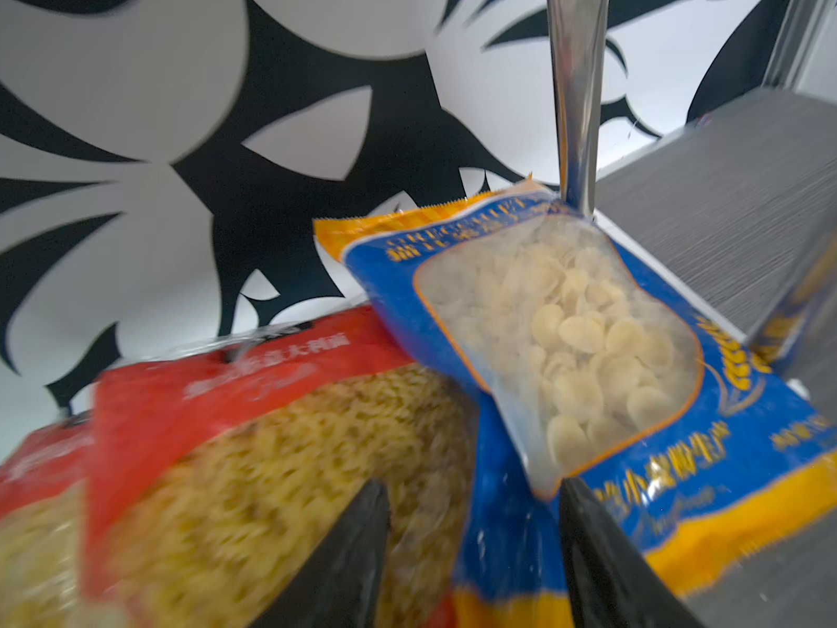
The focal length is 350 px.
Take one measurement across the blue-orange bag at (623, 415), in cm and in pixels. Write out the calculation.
Real span ≈ 20.8 cm
Opposite edges: (539, 185), (689, 592)
Span in pixels = √((689 - 539)² + (592 - 185)²) = 434 px
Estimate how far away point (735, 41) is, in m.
0.447
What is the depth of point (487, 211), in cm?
22.1
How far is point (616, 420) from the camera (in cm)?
13.0
